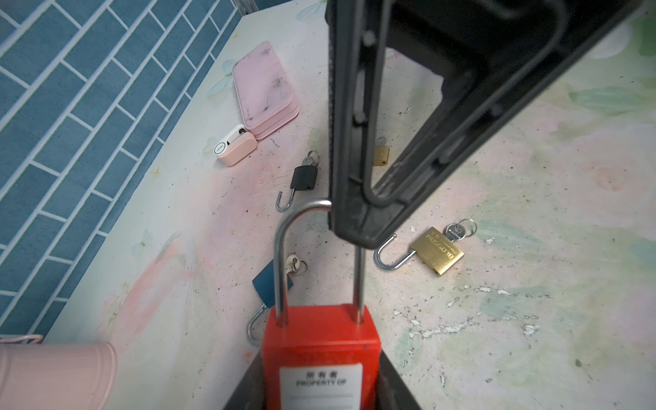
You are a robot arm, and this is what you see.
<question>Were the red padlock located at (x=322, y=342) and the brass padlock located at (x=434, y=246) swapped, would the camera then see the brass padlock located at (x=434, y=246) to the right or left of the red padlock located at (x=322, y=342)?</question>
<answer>left</answer>
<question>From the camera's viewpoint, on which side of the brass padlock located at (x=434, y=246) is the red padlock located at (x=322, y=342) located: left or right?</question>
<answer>left</answer>
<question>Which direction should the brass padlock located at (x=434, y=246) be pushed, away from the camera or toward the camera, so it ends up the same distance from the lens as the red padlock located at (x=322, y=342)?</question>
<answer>toward the camera</answer>
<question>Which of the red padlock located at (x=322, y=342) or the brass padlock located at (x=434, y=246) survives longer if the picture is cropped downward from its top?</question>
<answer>the red padlock</answer>
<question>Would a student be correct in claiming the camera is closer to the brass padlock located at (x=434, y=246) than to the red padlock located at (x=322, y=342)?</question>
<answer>no</answer>
